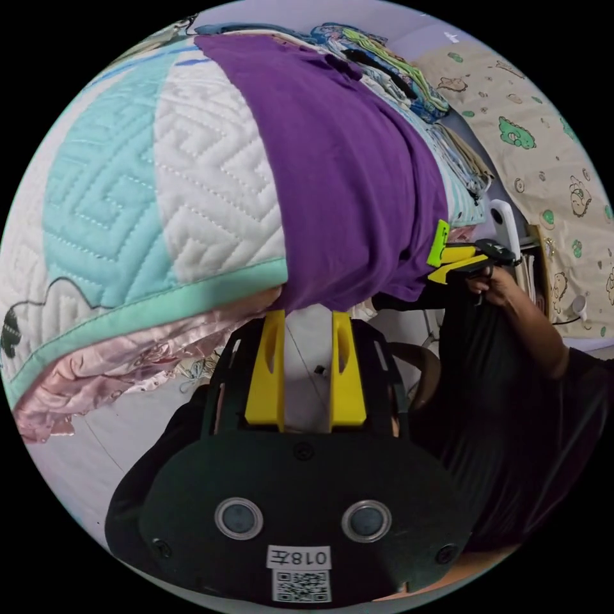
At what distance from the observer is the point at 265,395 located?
7.0cm

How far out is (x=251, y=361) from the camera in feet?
0.276

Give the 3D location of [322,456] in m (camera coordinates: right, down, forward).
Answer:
(0.004, 0.043, 0.045)

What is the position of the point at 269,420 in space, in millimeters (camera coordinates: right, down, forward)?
(-15, 41, 62)

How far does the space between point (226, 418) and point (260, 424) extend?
0.014 meters

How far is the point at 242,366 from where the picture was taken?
0.082 metres

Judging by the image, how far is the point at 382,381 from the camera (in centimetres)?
7.6

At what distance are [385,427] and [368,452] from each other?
0.017m

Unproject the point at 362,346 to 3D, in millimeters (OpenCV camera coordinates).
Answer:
(29, 18, 93)

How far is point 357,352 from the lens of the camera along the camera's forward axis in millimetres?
90

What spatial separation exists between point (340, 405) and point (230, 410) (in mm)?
45

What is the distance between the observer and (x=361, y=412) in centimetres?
6.3

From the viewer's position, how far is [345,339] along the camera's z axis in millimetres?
98

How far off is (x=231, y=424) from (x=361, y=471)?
0.161ft

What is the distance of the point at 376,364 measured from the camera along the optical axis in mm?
84

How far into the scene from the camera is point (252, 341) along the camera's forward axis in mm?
95
